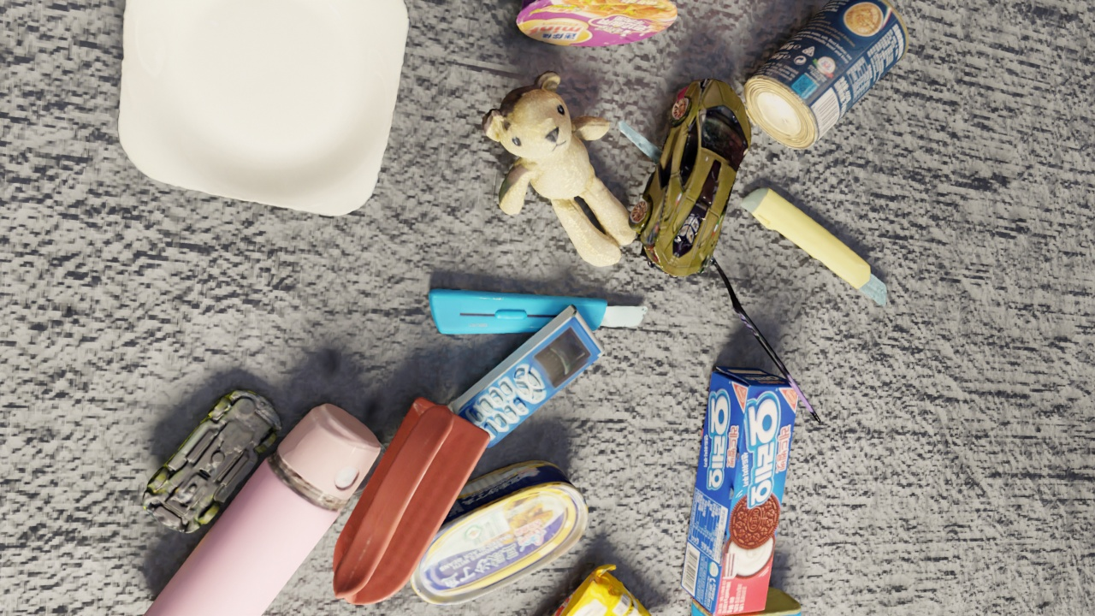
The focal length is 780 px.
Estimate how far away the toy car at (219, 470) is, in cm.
54.7
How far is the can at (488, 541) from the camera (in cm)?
61.6
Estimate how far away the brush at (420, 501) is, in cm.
54.8
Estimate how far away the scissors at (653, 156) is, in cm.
62.2
